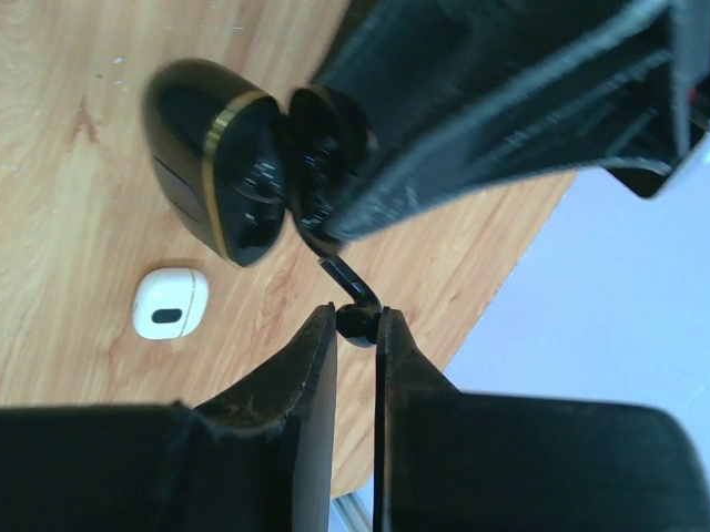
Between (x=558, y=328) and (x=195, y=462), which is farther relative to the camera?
(x=558, y=328)

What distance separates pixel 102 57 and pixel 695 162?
25.8cm

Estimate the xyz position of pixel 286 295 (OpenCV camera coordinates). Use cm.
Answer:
(-5.6, 2.5, 40.0)

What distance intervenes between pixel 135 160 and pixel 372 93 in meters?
0.193

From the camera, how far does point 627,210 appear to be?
0.515m

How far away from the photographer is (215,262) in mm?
339

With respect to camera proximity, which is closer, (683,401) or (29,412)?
(29,412)

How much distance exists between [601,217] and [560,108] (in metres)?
0.492

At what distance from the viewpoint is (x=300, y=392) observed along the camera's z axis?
0.083m

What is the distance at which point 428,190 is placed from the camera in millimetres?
114

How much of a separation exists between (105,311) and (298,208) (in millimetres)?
250

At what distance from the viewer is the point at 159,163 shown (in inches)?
4.46

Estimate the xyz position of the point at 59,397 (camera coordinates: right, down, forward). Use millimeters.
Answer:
(-205, 91, 335)

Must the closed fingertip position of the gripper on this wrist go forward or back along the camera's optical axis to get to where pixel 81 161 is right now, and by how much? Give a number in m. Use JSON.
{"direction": "forward", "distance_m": 0.101}

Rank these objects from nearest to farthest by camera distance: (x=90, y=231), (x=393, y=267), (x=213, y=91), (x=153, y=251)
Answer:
(x=213, y=91), (x=90, y=231), (x=153, y=251), (x=393, y=267)

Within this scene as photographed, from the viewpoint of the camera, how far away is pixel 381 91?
120mm

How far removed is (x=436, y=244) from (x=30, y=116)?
0.346 meters

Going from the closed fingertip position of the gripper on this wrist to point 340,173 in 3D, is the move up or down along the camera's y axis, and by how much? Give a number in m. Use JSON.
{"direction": "up", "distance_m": 0.038}

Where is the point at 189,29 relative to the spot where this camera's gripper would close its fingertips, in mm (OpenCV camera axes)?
(-82, -136, 91)

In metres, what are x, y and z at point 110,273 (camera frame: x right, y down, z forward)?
(-0.151, 0.004, 0.299)

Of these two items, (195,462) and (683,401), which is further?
(683,401)

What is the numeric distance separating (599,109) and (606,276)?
46.2 centimetres

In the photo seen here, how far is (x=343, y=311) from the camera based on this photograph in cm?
14.4

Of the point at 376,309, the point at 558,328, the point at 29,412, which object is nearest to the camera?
the point at 29,412

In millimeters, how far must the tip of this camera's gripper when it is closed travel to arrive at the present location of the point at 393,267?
314

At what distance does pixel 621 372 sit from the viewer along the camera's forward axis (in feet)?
1.676

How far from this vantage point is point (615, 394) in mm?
515
